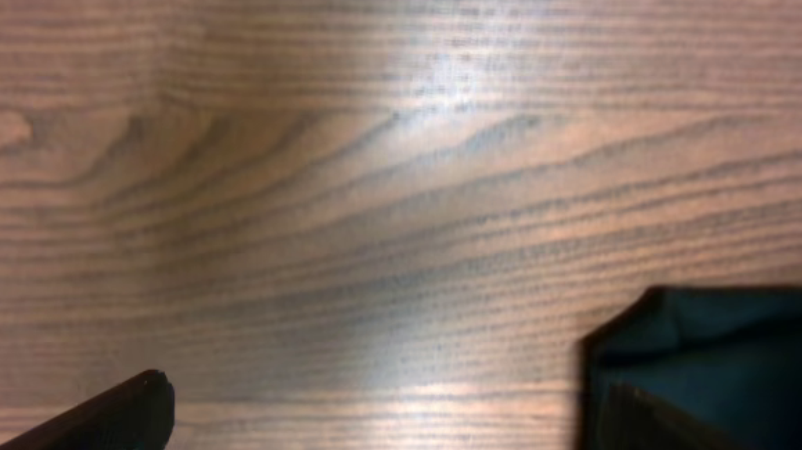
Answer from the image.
How far does the hand need to go straight ahead to be even with the dark fabric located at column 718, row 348? A rough figure will do. 9 centimeters
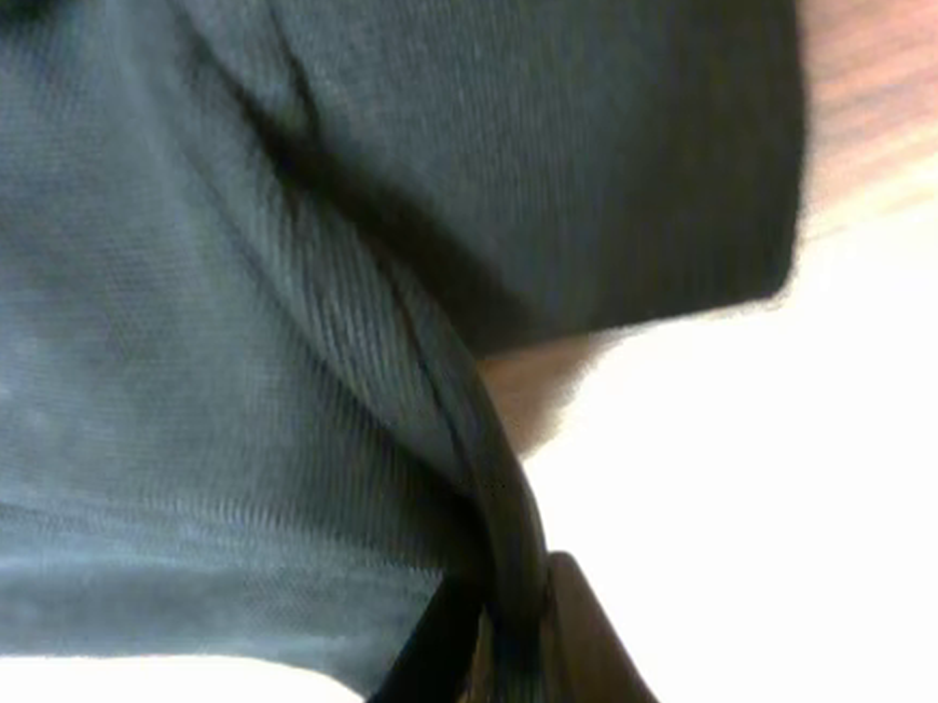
How far does the hand need to go straight ahead to be even with the black garment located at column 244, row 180? A rough figure will do. 1 centimeter
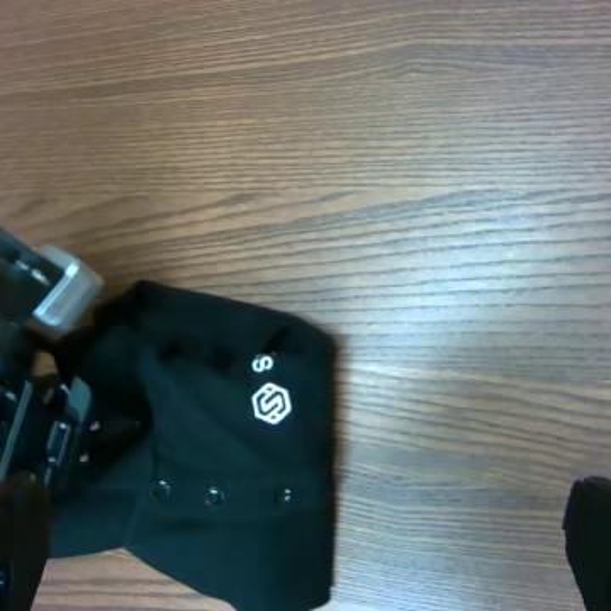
How far does the hand need to go straight ahead to be even with the black garment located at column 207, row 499? A rough figure will do. 21 centimeters
